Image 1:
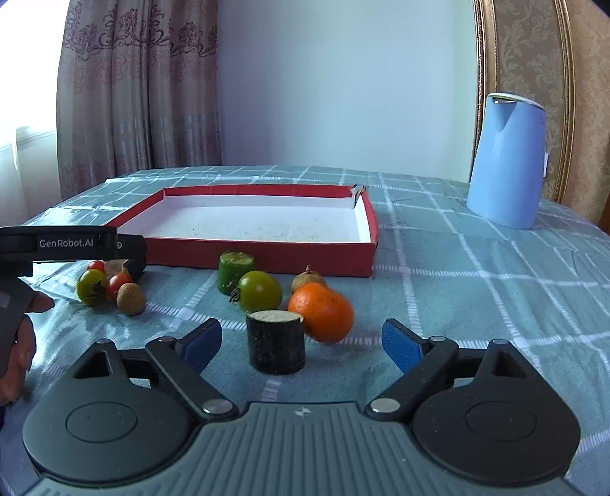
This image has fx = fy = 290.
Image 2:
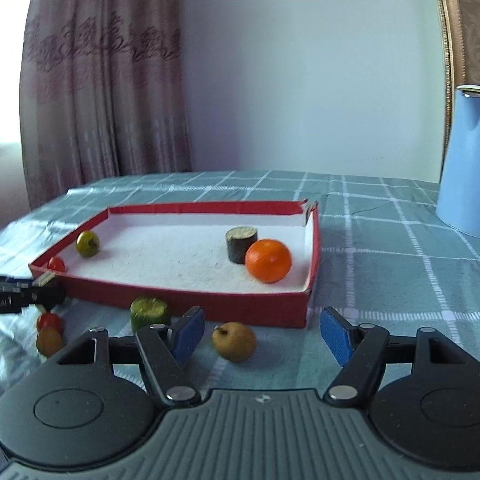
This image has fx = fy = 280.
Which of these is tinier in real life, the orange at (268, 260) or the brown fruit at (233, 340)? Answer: the brown fruit
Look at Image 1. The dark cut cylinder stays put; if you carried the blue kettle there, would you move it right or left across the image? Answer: left
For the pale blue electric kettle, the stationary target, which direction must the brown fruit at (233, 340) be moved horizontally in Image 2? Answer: right
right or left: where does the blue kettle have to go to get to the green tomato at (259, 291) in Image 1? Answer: left
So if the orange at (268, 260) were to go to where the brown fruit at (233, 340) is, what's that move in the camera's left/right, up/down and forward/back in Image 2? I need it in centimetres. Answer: 2.4 cm to the left; 4.8 cm down; 7.3 cm back
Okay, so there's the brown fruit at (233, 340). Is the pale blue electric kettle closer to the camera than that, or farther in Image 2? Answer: farther
